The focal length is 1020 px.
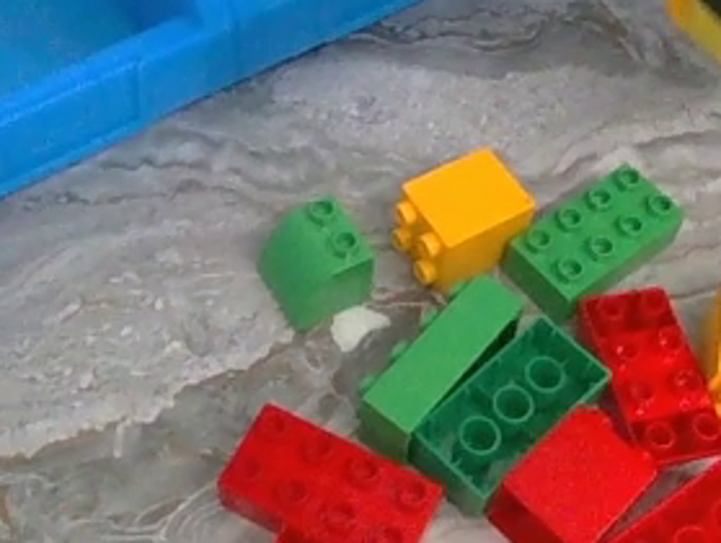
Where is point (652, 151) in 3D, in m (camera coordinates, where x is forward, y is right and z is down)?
(0.424, 0.123, -0.051)

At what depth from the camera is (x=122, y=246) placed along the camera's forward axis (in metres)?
0.39

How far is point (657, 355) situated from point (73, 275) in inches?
8.39

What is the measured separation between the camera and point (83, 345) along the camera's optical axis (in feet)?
1.20

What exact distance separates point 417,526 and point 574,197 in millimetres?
142

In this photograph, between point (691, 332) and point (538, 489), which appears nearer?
point (538, 489)

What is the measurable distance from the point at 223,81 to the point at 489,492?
191 mm

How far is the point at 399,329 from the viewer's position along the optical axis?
0.37 metres

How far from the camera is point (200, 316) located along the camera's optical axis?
14.66 inches

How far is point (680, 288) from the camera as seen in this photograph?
386mm

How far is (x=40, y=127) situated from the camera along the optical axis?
1.191ft

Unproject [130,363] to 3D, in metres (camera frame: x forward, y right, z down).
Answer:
(0.361, -0.081, 0.032)

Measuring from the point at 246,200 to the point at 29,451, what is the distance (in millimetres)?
125

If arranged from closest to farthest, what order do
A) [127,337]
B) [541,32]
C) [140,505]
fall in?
[140,505], [127,337], [541,32]

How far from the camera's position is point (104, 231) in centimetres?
39.2

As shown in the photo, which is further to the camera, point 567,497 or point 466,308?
point 466,308

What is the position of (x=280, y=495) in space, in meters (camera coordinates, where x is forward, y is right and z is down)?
(0.314, -0.024, 0.068)

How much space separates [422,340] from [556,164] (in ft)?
0.40

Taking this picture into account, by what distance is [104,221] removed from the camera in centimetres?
39.5

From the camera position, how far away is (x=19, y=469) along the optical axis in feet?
1.11

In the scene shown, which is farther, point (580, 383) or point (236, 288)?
point (236, 288)

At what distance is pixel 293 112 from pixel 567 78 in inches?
4.84

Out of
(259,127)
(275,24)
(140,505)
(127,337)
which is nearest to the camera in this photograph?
(140,505)
